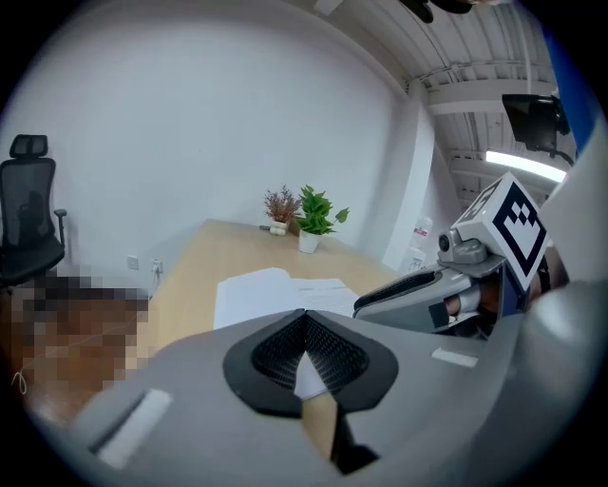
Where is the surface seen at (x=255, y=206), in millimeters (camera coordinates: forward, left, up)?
(905, 318, 218)

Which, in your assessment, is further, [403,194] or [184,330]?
[403,194]

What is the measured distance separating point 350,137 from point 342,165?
268 mm

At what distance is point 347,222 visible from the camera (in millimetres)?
1303

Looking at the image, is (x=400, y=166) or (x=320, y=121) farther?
(x=400, y=166)

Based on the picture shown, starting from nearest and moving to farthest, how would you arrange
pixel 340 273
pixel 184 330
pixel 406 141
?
pixel 184 330 < pixel 340 273 < pixel 406 141

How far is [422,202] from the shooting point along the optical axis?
1.421m

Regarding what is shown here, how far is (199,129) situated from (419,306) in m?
1.107

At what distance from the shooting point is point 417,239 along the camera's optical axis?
5.626 ft

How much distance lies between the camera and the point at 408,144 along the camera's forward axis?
114.3 cm

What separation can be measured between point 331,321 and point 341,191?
47.95 inches

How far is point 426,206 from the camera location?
2.055 meters

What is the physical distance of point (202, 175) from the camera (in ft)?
2.305

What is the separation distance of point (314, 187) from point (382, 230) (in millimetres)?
867

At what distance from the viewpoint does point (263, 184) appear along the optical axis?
0.882m

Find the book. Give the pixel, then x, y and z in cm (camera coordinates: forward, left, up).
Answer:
[266, 289], at (30.4, 8.2, -11.1)

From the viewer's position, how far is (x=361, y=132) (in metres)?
1.054

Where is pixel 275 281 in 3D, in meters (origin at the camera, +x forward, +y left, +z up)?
(0.341, 0.069, -0.101)
